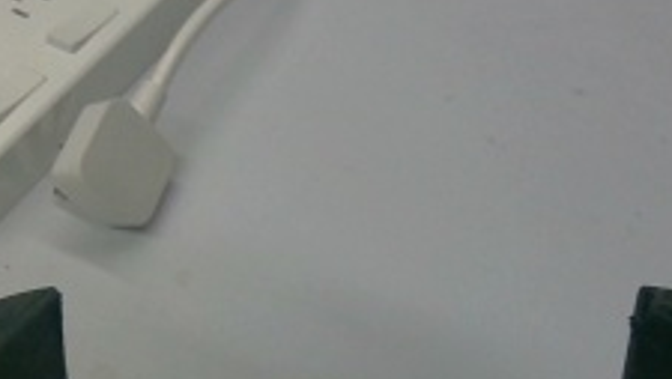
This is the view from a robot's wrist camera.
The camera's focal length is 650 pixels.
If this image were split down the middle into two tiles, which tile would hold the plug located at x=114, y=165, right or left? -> Left.
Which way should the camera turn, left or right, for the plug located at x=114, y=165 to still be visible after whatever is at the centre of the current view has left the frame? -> Left.
